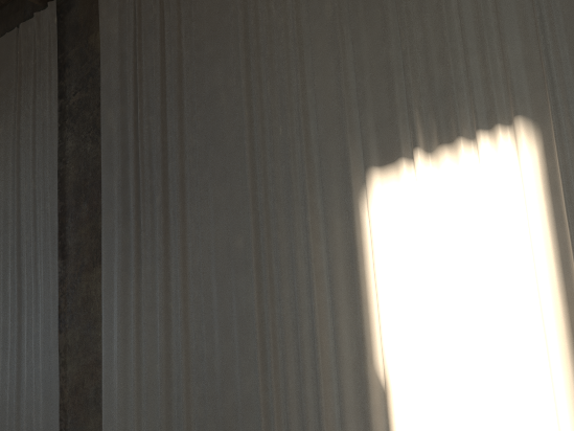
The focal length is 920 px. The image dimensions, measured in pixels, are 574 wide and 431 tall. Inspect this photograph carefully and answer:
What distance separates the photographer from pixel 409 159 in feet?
29.2

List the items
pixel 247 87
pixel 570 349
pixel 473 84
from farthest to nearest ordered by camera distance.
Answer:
pixel 247 87
pixel 473 84
pixel 570 349

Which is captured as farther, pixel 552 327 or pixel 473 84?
pixel 473 84

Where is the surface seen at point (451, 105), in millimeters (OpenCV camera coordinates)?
(1532, -1023, 8682)

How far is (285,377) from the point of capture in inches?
365

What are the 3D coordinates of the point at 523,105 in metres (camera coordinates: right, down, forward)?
(2.08, -0.97, 8.21)

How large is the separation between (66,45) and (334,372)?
702cm

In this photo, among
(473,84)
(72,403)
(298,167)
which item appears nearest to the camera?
(473,84)

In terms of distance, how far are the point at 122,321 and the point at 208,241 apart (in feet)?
5.39

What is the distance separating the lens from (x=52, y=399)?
1179cm

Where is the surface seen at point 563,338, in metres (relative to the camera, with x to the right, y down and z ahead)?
(2.26, 1.01, 7.51)

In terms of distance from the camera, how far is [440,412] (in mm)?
8129

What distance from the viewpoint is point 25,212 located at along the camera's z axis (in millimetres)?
12954

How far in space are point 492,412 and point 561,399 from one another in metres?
0.63

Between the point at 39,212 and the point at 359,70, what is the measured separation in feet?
18.1

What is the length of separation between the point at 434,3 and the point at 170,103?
3764 mm

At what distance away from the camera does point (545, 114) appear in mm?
8072

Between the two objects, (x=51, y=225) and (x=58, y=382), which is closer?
(x=58, y=382)

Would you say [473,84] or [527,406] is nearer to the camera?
[527,406]

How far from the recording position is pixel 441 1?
8.99m

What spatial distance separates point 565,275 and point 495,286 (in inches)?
25.8

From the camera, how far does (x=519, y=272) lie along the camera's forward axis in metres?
7.86

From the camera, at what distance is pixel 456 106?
8.63 meters
